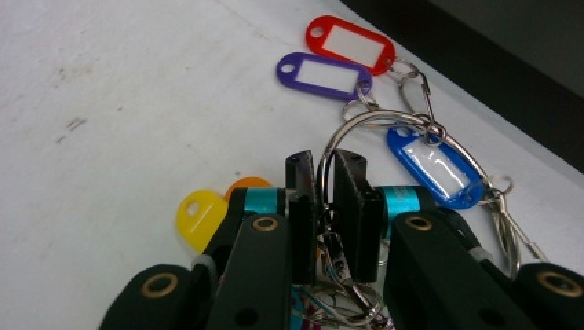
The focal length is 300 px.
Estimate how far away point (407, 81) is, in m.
0.15
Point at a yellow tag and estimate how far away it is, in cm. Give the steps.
Location: (200, 217)
Edges: (185, 238), (214, 192)
Size in the image = sqrt((214 - 185)**2 + (238 - 192)**2) = 54 px
True size ~ 2.1 cm
Distance = focal length * true size / size in the image = 300 * 2.1 / 54 = 11.7 cm
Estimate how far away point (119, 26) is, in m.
0.17
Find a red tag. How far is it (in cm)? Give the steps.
Location: (351, 43)
Edges: (308, 28), (394, 60)
Size in the image = sqrt((394 - 308)**2 + (60 - 28)**2) = 92 px
True size ~ 4.8 cm
Distance = focal length * true size / size in the image = 300 * 4.8 / 92 = 15.7 cm
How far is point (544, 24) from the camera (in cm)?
16.3
